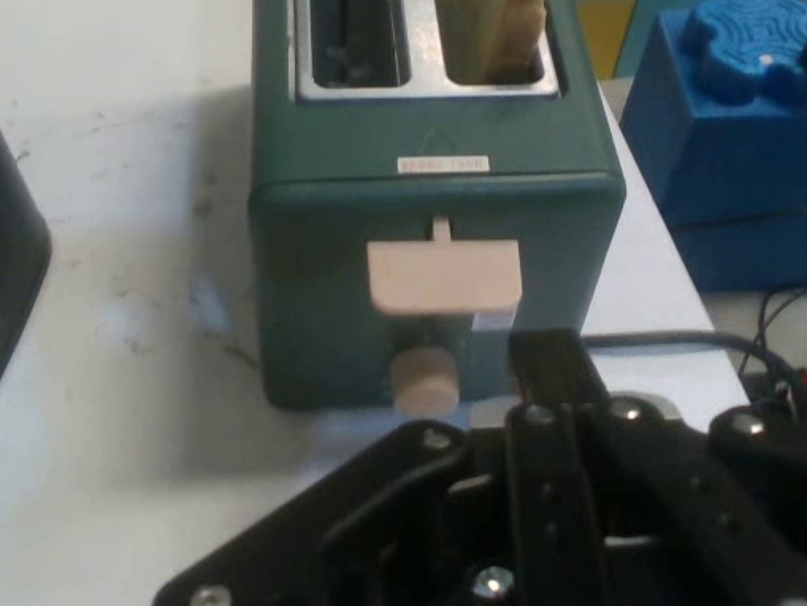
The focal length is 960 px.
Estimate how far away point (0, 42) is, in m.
0.57
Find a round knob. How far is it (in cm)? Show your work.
Position in the image: (424, 372)
Endpoints: (392, 381), (457, 381)
Apparent size = 457 − 392 = 65 px
Physical size ≈ 2.7 cm
Depth = focal length × physical size / apparent size = 960 × 2.7 / 65 = 39.9 cm
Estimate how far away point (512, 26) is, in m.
0.35
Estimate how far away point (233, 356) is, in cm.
44.9
